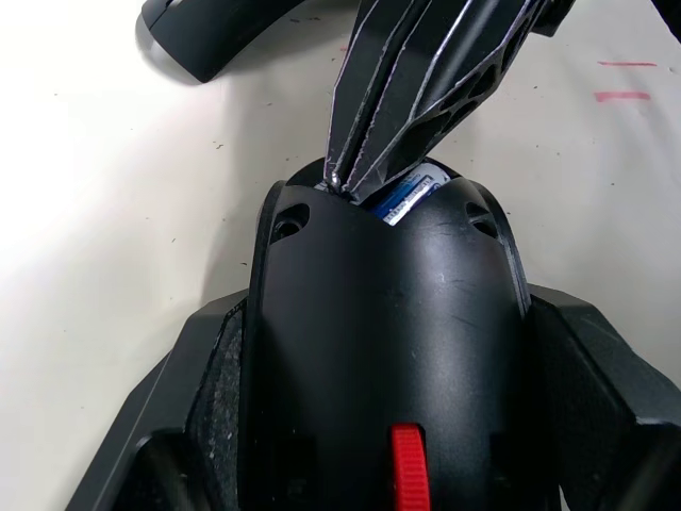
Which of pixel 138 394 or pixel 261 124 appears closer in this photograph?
pixel 138 394

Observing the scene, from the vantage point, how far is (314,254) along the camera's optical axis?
82mm

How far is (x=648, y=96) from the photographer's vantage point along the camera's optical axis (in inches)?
5.90

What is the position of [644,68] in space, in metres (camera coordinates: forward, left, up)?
(0.158, -0.117, 0.071)

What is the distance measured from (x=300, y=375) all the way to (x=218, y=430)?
0.02 metres

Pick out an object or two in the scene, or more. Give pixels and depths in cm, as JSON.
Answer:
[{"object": "blue battery", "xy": [408, 198], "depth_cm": 8.7}, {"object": "glossy black mouse cover", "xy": [213, 38], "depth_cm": 14.7}, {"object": "red scroll wheel", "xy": [408, 467], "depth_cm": 6.2}]

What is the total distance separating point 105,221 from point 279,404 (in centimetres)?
7.8

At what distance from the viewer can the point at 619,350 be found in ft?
0.21

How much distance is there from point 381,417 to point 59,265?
9.2 cm

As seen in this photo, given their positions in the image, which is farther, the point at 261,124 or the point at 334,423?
the point at 261,124

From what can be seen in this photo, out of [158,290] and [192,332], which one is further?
[158,290]

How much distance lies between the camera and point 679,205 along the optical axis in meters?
0.12

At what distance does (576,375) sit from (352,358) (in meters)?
0.04

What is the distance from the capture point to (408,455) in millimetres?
64

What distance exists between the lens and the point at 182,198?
120 mm

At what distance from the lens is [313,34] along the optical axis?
0.527 ft

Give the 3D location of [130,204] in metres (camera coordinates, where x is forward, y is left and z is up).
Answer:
(0.118, 0.060, 0.014)

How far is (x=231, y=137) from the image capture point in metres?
0.13
